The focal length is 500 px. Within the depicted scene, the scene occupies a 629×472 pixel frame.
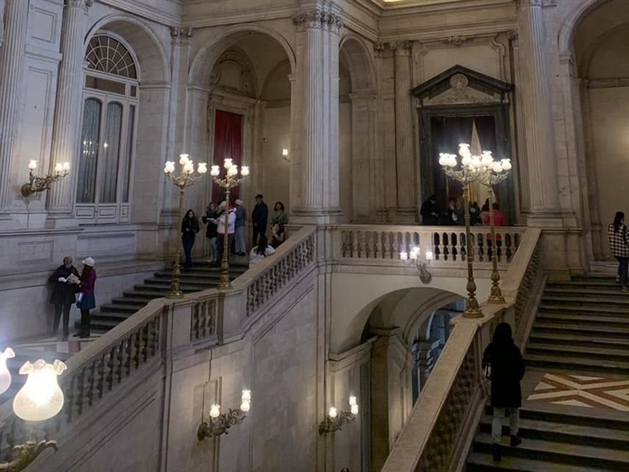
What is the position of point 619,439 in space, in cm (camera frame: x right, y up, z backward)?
(338, -226, -545)

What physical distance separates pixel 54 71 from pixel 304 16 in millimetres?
6464

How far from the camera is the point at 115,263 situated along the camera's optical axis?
1360 cm

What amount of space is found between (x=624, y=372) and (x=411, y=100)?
11100mm

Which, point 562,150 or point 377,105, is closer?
point 562,150

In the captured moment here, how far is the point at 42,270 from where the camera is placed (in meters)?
11.3

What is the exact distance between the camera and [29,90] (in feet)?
37.4

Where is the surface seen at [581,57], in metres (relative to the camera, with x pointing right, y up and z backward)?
(8.38, 5.59, -15.51)

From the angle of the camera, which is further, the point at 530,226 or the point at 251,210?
the point at 251,210

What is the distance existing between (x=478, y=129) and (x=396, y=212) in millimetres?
3639

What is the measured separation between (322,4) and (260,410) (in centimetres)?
1069

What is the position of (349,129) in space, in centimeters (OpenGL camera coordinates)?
(122, 366, -1721)

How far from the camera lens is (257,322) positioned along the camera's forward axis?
10.7 m

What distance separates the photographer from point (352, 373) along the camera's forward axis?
14.1m

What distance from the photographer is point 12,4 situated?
11.0 m

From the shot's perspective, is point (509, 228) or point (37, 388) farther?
point (509, 228)

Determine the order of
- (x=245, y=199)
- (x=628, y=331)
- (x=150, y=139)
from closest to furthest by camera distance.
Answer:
1. (x=628, y=331)
2. (x=150, y=139)
3. (x=245, y=199)

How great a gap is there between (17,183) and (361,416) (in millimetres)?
11011

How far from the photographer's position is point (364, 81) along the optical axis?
54.8ft

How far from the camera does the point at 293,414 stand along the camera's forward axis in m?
12.0

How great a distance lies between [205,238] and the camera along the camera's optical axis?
15.9m

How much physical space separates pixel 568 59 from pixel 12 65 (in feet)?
42.4

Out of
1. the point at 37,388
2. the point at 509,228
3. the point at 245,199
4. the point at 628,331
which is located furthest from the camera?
the point at 245,199
